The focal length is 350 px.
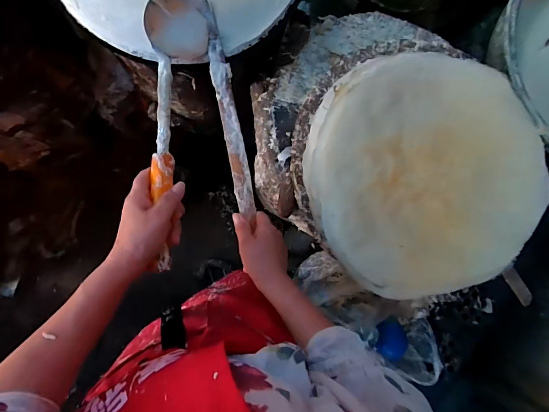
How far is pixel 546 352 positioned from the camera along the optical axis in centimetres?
114.4

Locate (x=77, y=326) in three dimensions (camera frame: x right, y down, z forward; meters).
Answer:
(-0.187, 0.115, 0.335)

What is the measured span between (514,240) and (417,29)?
0.439 meters

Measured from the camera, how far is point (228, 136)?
0.523 meters

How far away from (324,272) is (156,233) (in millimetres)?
355

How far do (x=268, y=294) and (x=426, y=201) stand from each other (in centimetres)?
28.8

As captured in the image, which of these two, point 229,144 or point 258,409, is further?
point 229,144

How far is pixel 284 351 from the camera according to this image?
0.396 m

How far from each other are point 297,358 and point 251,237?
17.8 cm

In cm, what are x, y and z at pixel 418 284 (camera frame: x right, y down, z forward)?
(22.6, 12.3, 54.5)

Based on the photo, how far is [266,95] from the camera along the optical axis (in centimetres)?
63.3

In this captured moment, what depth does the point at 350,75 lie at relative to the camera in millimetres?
539

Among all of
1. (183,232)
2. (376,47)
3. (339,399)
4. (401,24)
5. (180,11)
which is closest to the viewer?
(339,399)

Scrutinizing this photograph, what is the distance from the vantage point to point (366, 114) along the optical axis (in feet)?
1.740

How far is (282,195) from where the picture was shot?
1.966 ft

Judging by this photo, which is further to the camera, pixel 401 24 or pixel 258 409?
pixel 401 24

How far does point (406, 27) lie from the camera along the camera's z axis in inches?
26.98

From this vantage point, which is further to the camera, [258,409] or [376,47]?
[376,47]

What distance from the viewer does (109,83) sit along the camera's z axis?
2.958 ft

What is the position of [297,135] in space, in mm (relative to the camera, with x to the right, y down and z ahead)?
(38, -116, 577)

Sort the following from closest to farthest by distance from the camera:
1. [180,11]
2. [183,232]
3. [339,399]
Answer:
1. [339,399]
2. [180,11]
3. [183,232]

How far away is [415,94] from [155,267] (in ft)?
1.494

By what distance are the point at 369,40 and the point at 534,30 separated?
0.418m
